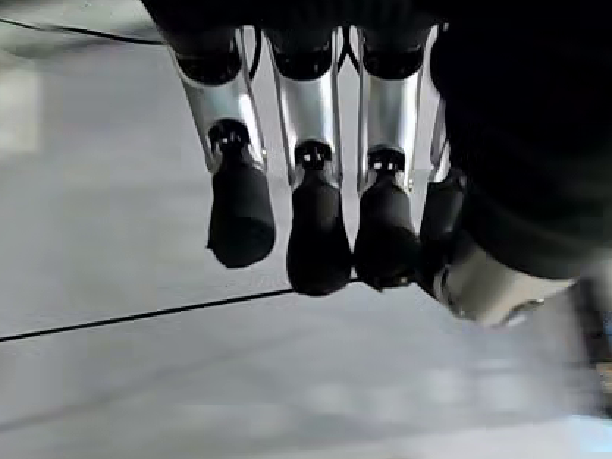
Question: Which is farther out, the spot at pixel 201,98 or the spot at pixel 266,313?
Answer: The spot at pixel 266,313.

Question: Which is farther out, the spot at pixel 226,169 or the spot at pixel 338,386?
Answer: The spot at pixel 338,386.

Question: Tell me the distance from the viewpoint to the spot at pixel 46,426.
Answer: 56.6 cm.

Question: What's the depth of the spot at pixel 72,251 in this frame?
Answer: 61.0 cm.

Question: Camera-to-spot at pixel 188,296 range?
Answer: 57.4 cm.

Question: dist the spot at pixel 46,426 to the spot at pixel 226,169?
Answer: 56.1 cm.

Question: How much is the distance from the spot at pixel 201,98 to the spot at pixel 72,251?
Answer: 54.2 cm.

